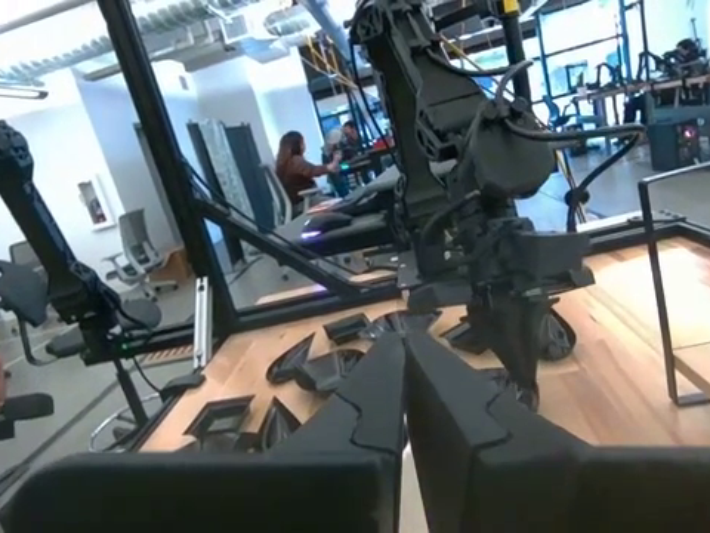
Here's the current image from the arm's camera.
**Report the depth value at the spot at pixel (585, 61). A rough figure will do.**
13 feet

